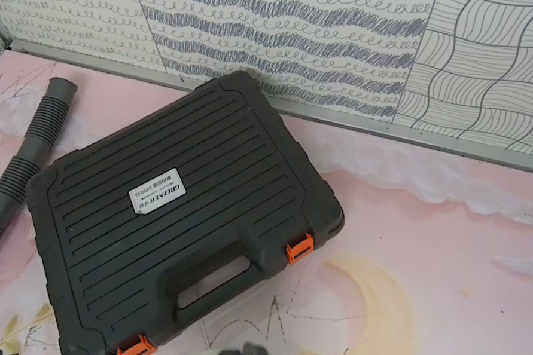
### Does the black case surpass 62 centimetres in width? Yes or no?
no

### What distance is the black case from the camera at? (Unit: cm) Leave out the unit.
49.3

